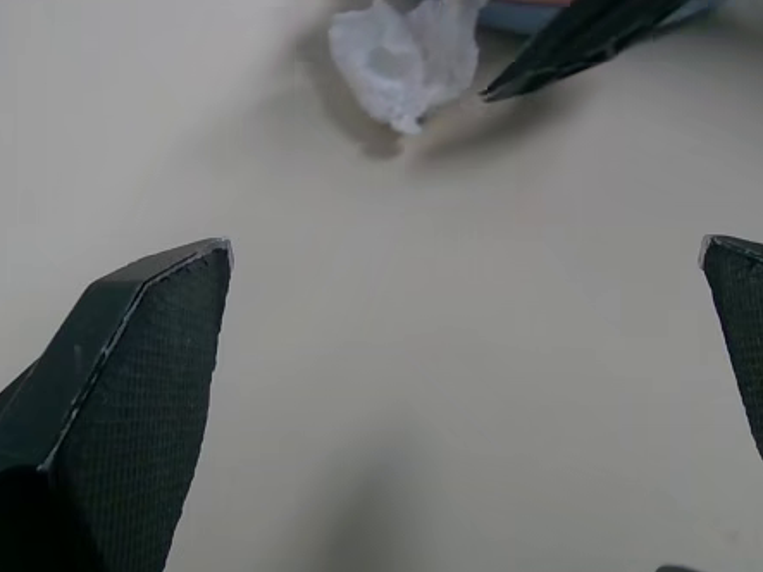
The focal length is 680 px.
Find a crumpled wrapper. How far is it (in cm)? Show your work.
Pixel: (409, 59)
Edge pixels: (344, 79), (477, 43)
Size in pixels = sqrt((477 - 344)**2 + (79 - 43)**2) = 138 px
Physical size ~ 5.3 cm
Distance = focal length * physical size / size in pixels = 680 * 5.3 / 138 = 26.1 cm
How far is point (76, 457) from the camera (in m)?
0.06
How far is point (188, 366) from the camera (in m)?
0.08
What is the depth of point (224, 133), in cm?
26.0
